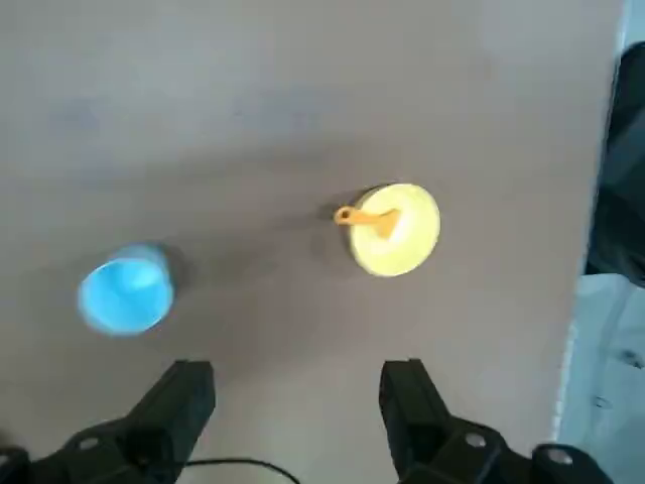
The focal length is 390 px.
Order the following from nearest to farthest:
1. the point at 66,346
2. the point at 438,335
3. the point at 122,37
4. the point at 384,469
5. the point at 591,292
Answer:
the point at 122,37
the point at 66,346
the point at 438,335
the point at 384,469
the point at 591,292

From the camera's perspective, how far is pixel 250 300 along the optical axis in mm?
503

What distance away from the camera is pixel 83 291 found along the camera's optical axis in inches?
14.06

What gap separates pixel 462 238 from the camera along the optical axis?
1.901 feet

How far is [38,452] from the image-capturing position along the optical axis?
0.479 m

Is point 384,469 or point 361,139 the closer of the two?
point 361,139

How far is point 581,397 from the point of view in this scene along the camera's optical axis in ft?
6.534

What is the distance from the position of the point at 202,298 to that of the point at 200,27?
30.2 cm

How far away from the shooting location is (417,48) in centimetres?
47.0

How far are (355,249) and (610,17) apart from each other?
0.489 metres

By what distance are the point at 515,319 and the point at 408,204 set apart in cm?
32.0

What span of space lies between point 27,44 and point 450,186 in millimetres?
497

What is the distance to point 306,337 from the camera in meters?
0.548

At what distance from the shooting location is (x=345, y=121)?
1.541 feet

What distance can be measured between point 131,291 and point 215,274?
9.4cm

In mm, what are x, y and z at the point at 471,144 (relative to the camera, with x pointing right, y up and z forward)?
(200, 140, 534)

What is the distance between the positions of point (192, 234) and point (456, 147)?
1.183ft

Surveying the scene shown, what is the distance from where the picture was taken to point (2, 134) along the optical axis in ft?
1.211

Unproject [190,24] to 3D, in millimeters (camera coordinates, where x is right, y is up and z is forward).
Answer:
(-136, 223, 390)

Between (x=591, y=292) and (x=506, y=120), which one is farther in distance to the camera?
(x=591, y=292)

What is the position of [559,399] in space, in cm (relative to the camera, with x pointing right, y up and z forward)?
(47.7, -31.3, 78.6)

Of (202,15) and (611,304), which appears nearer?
(202,15)

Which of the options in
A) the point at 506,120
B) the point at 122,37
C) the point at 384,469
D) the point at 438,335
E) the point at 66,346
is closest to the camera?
the point at 122,37
